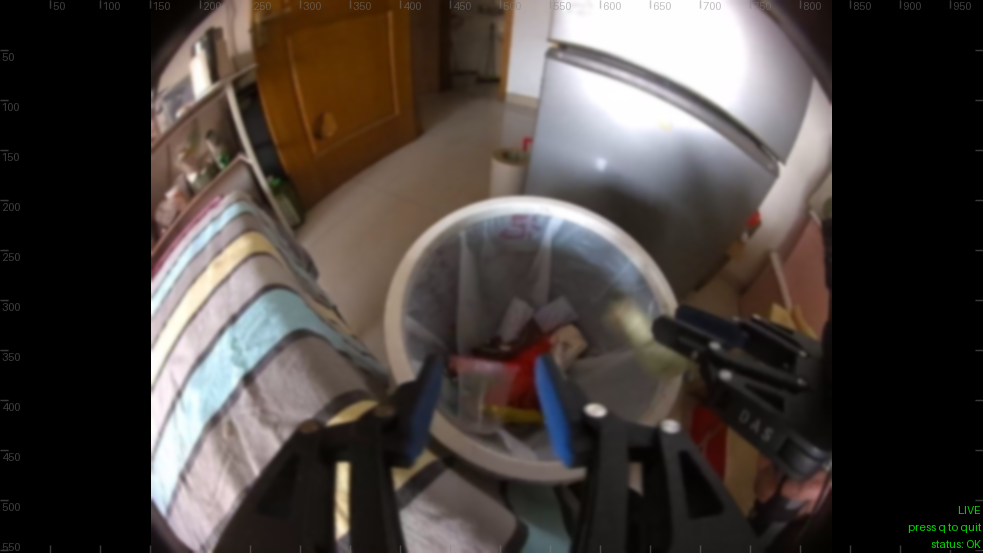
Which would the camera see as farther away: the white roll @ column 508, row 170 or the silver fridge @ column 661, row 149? the white roll
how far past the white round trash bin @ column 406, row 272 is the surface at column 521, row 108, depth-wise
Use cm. around 162.9 centimeters
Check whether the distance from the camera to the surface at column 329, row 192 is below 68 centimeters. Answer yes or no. no
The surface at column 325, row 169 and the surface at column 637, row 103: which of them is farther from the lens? the surface at column 325, row 169
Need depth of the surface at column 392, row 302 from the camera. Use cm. around 17.9 centimeters
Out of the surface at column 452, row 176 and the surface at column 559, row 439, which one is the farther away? the surface at column 452, row 176
